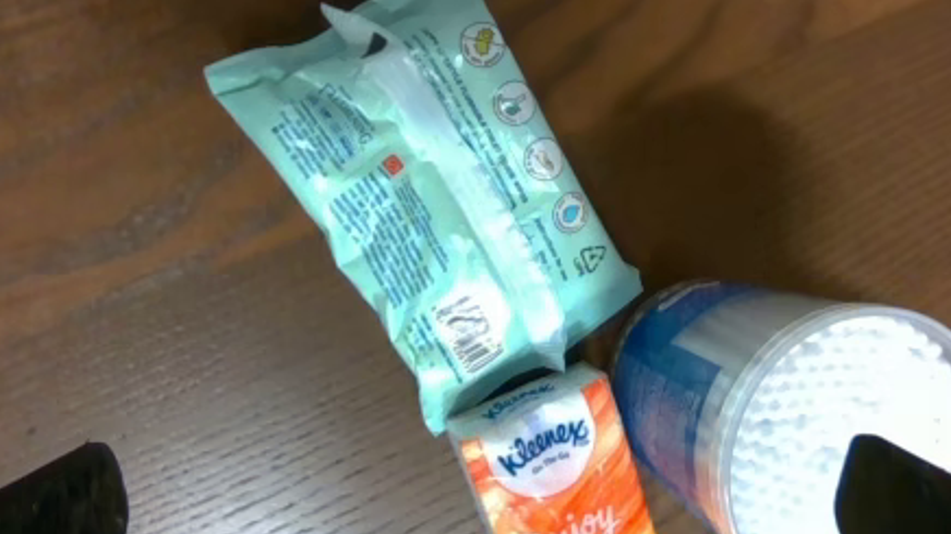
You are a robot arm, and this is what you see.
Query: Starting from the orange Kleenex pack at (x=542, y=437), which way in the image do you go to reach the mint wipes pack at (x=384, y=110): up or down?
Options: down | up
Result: up
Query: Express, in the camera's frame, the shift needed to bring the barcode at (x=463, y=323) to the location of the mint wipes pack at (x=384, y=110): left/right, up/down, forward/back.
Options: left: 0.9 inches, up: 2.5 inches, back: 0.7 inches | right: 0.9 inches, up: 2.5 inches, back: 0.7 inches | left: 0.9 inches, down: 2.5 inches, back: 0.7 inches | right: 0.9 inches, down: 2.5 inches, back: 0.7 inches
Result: left: 0.9 inches, up: 2.5 inches, back: 0.7 inches
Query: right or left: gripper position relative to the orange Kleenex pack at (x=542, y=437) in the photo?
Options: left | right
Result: left
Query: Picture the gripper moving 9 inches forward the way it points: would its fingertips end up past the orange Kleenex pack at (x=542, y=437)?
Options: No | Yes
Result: Yes
